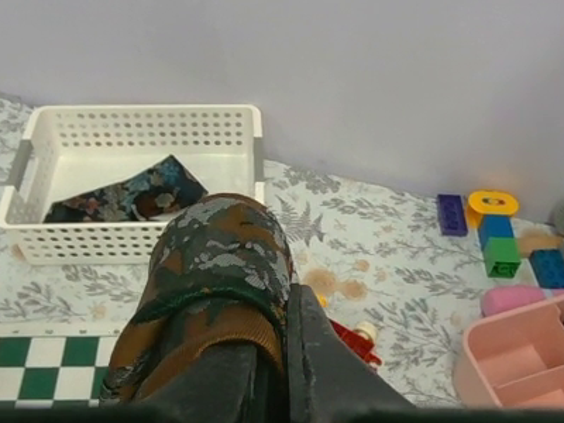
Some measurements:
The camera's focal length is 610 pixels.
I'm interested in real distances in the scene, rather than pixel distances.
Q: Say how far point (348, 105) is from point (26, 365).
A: Approx. 479 mm.
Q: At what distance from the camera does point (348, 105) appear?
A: Approx. 765 mm.
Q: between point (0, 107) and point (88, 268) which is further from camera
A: Point (0, 107).
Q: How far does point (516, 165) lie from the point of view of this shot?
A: Approx. 760 mm.
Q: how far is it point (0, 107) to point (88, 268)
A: Approx. 353 mm.
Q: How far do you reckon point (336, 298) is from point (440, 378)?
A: Approx. 147 mm.
